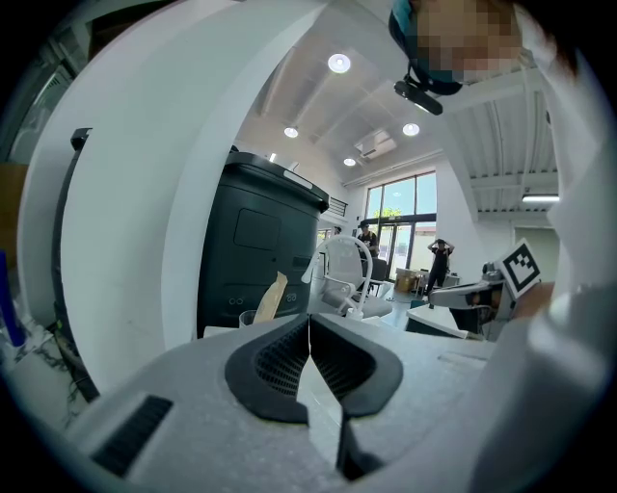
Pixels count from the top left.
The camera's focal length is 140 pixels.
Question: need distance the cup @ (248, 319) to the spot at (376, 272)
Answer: Straight line: 2.31 metres.

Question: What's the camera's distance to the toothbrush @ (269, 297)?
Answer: Maybe 0.30 metres.

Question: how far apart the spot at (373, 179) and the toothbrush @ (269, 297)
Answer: Close to 7.41 metres.

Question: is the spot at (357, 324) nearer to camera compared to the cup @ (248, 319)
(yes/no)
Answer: Yes

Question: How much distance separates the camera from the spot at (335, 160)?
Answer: 6.38 metres.

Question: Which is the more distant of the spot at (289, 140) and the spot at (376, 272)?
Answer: Looks like the spot at (289, 140).

